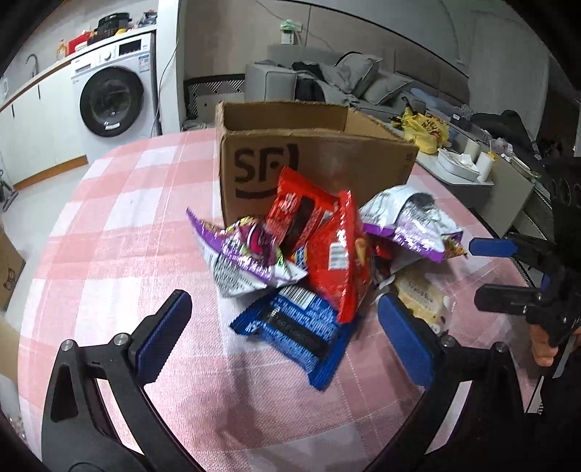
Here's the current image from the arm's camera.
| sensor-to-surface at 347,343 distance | 20cm |
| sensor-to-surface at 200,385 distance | 15cm |
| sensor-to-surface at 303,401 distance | 16cm |
